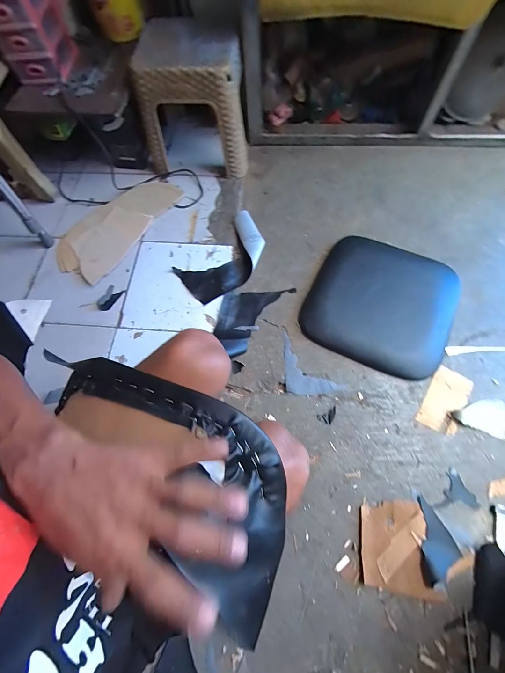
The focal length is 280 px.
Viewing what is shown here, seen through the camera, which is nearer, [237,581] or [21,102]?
[237,581]

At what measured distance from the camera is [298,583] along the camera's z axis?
0.57m

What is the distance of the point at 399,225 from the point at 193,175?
71.0 centimetres

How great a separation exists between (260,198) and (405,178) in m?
0.49

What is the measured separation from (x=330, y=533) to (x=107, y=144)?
4.128 feet

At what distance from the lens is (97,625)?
0.933 ft

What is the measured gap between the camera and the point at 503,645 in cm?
50.8

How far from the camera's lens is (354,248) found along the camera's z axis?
0.82 metres

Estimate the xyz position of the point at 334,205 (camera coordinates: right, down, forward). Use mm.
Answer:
(270, -429, 923)

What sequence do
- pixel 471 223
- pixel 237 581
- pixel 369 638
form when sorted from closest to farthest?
pixel 237 581 → pixel 369 638 → pixel 471 223

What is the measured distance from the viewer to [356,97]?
3.215ft

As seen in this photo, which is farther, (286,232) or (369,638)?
(286,232)

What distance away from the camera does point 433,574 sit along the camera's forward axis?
54.0 centimetres

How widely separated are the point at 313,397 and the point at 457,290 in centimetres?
50.1

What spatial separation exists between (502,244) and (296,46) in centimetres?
88.8

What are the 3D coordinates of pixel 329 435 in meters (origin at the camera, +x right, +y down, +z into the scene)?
(0.179, 0.231, 0.661)

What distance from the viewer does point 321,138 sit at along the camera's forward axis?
1029 mm

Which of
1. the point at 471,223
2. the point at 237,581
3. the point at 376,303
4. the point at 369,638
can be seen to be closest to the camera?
the point at 237,581

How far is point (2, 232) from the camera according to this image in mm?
902

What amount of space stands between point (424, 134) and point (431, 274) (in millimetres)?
568

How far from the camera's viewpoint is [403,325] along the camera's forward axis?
72.5 cm

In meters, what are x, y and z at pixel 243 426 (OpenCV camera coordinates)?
(-0.011, 0.107, 0.339)

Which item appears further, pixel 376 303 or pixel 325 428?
pixel 376 303
